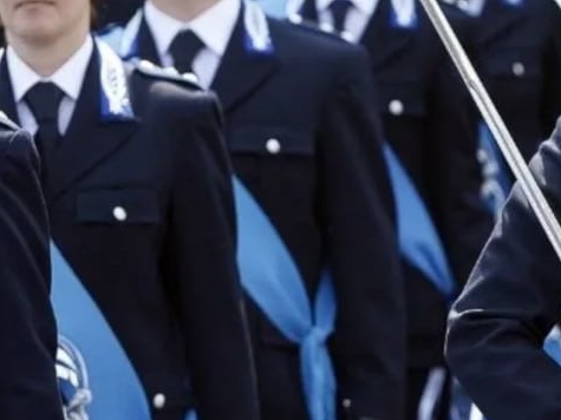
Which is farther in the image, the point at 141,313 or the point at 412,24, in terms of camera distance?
the point at 412,24

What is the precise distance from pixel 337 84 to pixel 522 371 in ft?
12.7

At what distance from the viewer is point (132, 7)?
16761 millimetres

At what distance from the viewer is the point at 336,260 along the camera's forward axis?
13.8 metres

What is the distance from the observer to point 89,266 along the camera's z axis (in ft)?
39.3

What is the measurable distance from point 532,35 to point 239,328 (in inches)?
190

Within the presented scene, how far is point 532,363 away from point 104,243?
214 centimetres

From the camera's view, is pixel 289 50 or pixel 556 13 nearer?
pixel 289 50

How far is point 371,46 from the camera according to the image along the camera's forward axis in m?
15.9

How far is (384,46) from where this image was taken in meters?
15.9

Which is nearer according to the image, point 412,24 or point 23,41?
point 23,41

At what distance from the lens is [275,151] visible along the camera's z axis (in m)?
13.7

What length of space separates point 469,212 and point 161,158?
3.70 metres

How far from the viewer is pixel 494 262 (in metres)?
10.1

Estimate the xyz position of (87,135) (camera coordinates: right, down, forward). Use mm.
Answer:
(-370, -144, 12125)

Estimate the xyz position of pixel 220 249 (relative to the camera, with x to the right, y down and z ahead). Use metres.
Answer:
(-0.12, 0.08, 12.04)

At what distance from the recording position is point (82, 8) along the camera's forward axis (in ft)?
40.5

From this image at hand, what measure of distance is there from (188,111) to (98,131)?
0.19m

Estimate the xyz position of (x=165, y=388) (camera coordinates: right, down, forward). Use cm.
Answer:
(-22, 34, 1207)

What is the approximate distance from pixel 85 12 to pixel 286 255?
147 centimetres

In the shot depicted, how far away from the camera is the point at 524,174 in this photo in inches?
385
